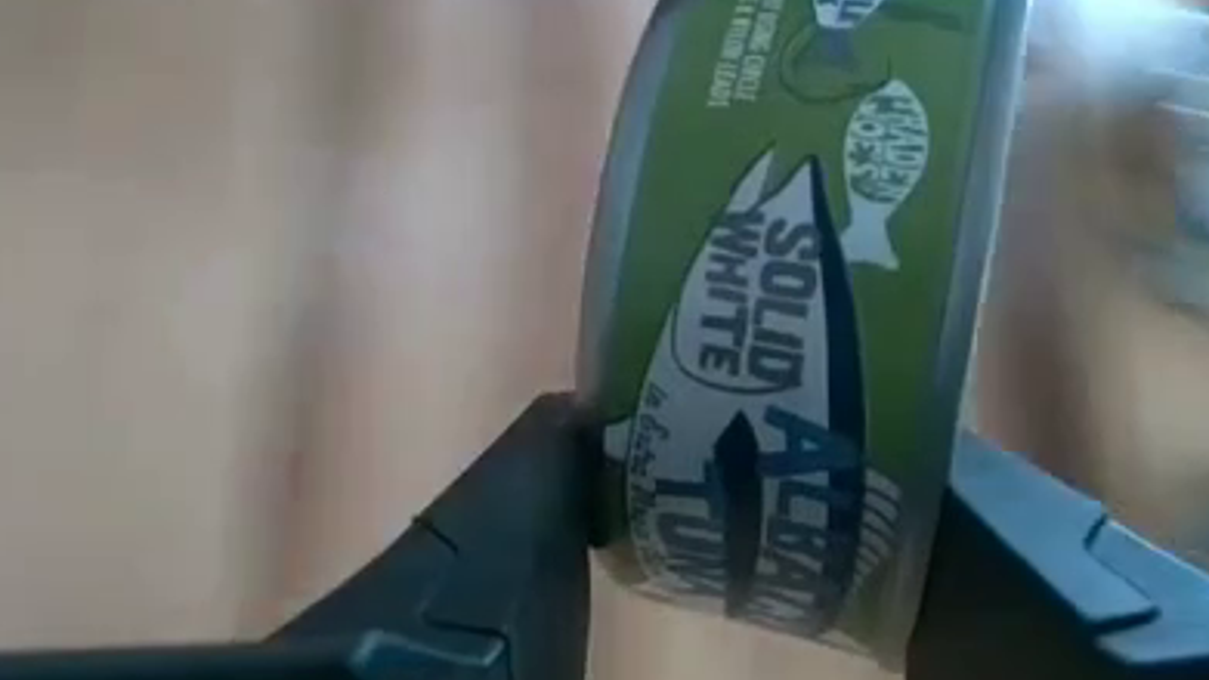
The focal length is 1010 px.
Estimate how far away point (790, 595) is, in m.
0.09
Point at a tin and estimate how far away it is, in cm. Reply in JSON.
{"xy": [799, 202], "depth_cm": 8.2}
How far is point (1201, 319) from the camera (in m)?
0.29
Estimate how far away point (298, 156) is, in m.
0.22
